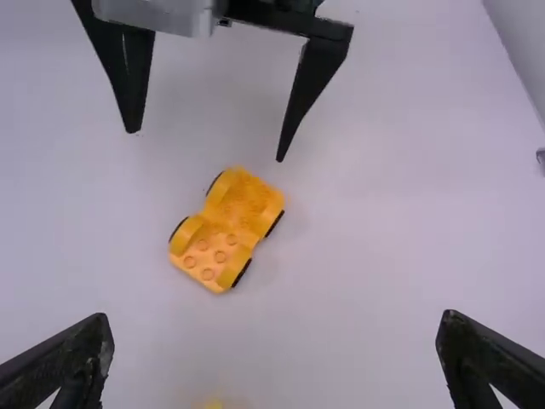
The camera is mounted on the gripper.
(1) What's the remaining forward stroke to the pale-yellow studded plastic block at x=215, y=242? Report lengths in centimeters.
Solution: approximately 14.7 centimeters
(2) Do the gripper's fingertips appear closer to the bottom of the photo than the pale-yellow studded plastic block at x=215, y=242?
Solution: yes
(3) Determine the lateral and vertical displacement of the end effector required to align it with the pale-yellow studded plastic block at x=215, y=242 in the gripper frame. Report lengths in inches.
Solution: left: 1.8 inches and down: 2.4 inches
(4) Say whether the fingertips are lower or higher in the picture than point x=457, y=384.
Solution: higher
